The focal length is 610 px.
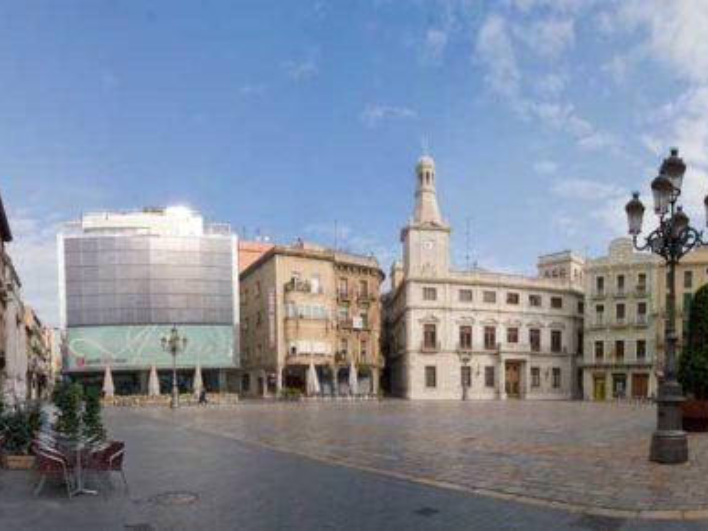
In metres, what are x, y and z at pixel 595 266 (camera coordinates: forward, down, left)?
(59.54, 0.09, -24.19)

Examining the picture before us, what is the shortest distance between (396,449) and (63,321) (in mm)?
53736

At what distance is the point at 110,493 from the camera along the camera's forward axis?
9.67 meters

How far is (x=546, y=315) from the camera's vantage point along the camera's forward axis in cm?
6025

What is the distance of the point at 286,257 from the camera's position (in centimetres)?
5703

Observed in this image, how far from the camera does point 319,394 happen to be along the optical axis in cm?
5296

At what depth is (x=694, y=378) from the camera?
1974 centimetres

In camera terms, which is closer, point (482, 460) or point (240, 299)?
point (482, 460)

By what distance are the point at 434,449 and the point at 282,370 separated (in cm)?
4201

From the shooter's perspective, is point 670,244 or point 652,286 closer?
point 670,244

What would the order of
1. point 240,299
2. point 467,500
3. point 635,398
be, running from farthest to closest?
point 240,299 > point 635,398 > point 467,500

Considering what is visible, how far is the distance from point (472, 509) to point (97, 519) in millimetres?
4877

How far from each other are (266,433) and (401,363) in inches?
1617

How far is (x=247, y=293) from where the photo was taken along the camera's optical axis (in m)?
65.9

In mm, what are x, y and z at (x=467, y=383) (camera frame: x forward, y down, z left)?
(56483, 11000, -10674)

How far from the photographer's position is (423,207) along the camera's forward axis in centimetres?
5819

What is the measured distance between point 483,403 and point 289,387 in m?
20.0

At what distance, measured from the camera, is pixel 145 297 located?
60.2 m

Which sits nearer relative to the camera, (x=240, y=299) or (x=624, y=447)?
(x=624, y=447)

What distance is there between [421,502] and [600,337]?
5525 cm

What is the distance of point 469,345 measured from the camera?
57150 mm

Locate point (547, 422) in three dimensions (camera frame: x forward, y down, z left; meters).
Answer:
(23.33, 6.08, -7.57)

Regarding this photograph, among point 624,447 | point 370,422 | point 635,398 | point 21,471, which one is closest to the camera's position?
point 21,471
